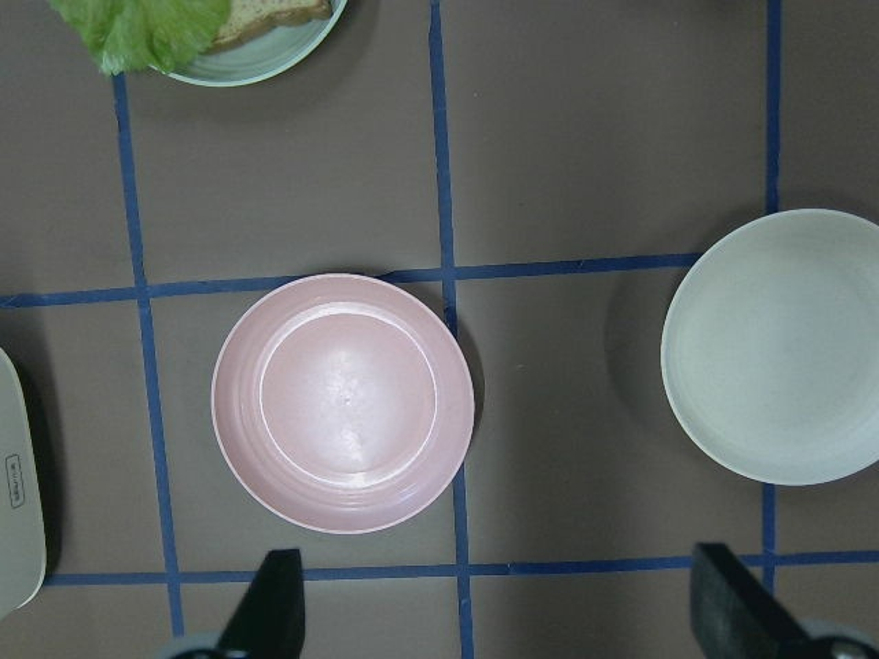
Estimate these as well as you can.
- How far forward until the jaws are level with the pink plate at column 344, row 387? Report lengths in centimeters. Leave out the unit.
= 34.4
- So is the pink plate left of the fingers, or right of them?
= left
